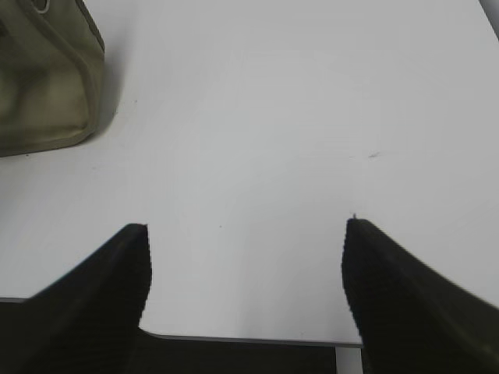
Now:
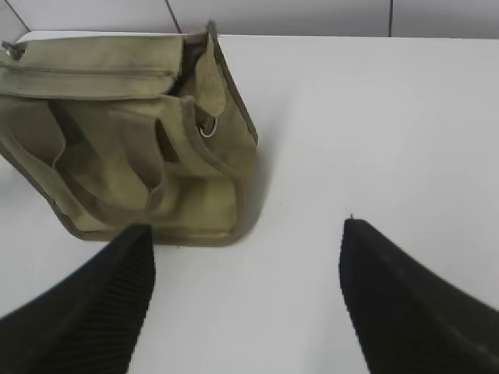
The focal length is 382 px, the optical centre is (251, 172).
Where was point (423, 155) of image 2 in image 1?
[260, 47]
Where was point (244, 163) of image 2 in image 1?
[90, 59]
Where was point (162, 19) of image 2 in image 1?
out of view
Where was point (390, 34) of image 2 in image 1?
out of view
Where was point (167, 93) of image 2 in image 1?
out of view
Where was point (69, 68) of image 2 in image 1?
out of view
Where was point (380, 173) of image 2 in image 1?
[225, 65]
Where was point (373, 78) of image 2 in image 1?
out of view
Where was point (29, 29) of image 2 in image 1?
out of view
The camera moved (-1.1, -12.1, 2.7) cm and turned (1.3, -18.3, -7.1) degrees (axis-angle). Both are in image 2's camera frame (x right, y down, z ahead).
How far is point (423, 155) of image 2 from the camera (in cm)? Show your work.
Same point in image 1: (260, 47)
Lens distortion: small
Corrected for the turn = (260, 47) rotated by (-1.3, 18.3, 7.1) degrees = (403, 59)
Shift in y = 59 − 155 = -96 px
Pixels from centre = 59 − 172 = -113 px
Depth = (focal length × move down − pixels from centre × move ahead) ÷ shift = (382 × (-12.1) − (-113) × 2.7) ÷ (-96) = (-4622.2 − (-305.1)) ÷ (-96) = -4317.1 ÷ (-96) = 45.0 cm
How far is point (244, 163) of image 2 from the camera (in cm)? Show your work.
Same point in image 1: (90, 59)
Lens distortion: small
Corrected for the turn = (90, 59) rotated by (-1.3, 18.3, 7.1) degrees = (234, 66)
Shift in y = 66 − 163 = -97 px
Pixels from centre = 66 − 172 = -106 px
Depth = (focal length × move down − pixels from centre × move ahead) ÷ shift = (382 × (-12.1) − (-106) × 2.7) ÷ (-97) = (-4622.2 − (-286.2)) ÷ (-97) = -4336 ÷ (-97) = 44.7 cm
